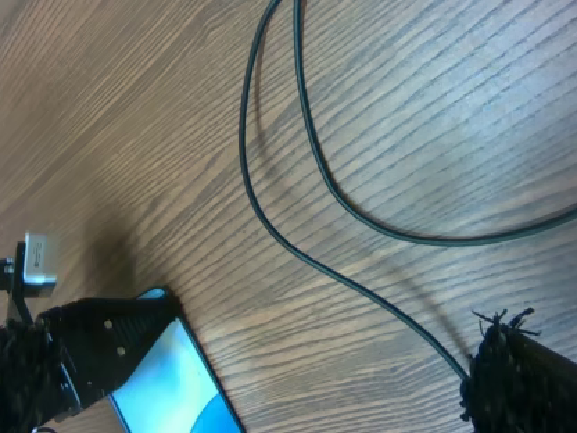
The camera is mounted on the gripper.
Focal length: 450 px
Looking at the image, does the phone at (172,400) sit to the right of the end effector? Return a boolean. False
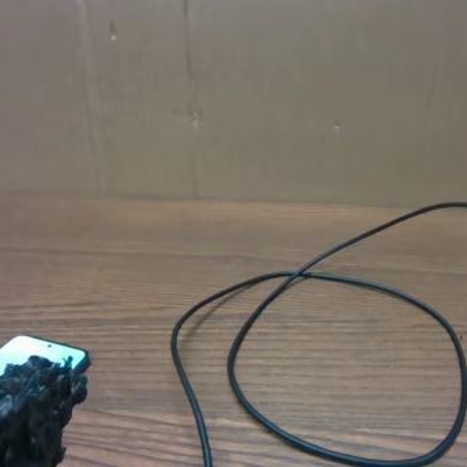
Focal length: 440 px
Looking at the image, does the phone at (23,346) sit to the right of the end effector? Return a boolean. False
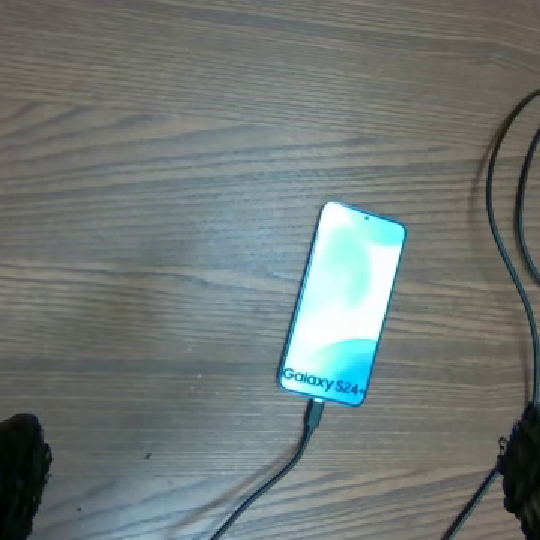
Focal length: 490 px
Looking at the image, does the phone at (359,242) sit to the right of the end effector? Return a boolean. True
